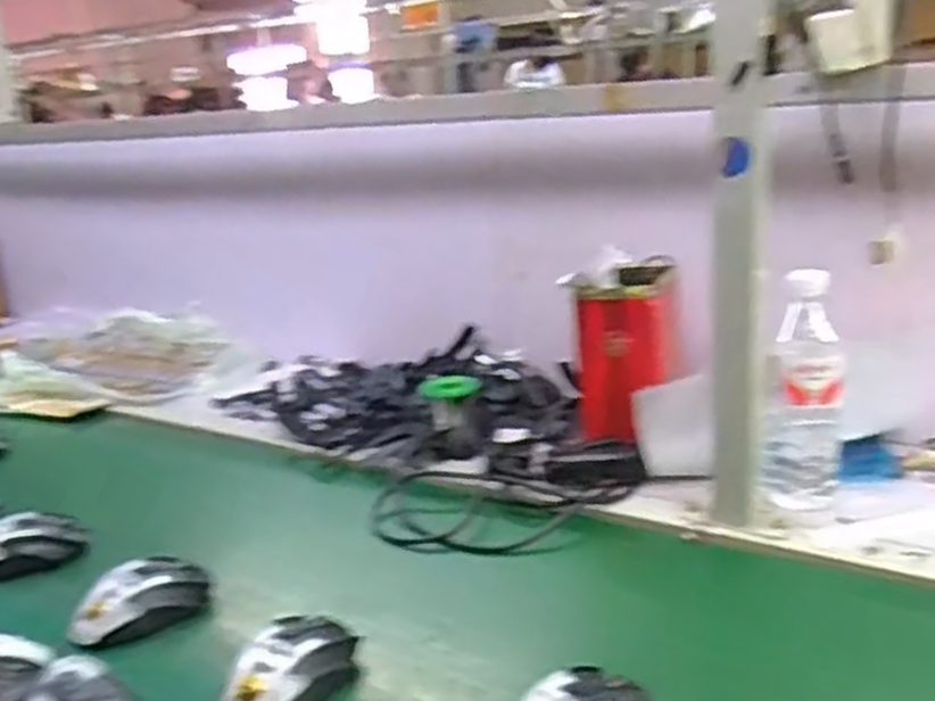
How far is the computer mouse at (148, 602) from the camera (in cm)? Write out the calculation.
Endpoints: (67, 635), (208, 573)
True span ≈ 13.2 cm
Apparent span = √((208 - 67)² + (635 - 573)²) = 154 px
Focal length ≈ 910 px
Distance = focal length × true span / apparent span = 910 × 13.2 / 154 = 78.0 cm
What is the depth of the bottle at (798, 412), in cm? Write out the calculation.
Endpoints: (813, 267), (793, 524)
True span ≈ 23.9 cm
Apparent span = √((813 - 793)² + (524 - 267)²) = 258 px
Distance = focal length × true span / apparent span = 910 × 23.9 / 258 = 84.3 cm
